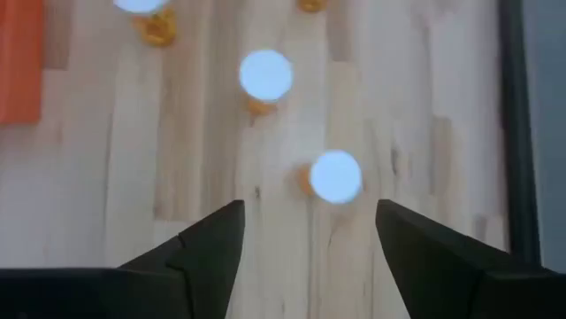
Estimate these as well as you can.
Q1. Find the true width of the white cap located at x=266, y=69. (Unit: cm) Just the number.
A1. 4.4

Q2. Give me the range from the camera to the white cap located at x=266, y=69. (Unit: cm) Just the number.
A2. 24.2

